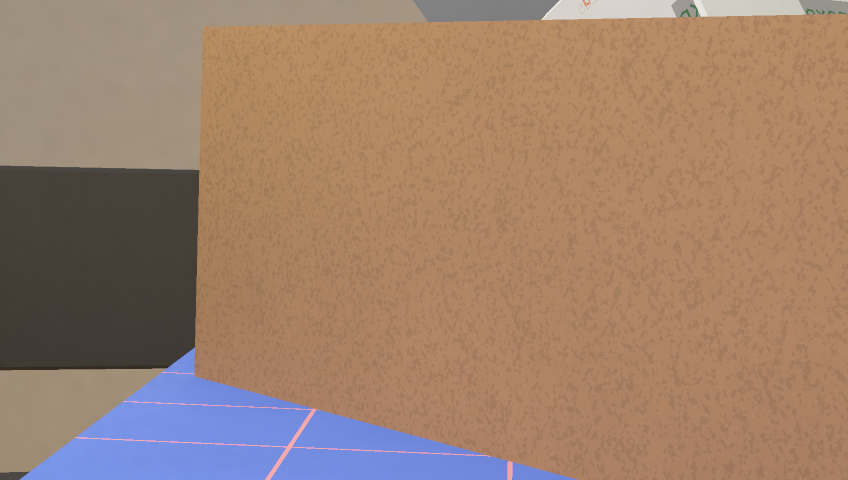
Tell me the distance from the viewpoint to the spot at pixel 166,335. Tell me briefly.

Around 231.8 centimetres.

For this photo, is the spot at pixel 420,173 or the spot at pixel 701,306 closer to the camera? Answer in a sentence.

The nearer one is the spot at pixel 701,306.

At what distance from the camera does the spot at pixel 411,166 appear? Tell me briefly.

Roughly 32.7 centimetres from the viewpoint.

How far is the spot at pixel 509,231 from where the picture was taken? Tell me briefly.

About 30.6 centimetres from the camera.

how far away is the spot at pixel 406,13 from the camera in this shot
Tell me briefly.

Roughly 322.1 centimetres from the viewpoint.

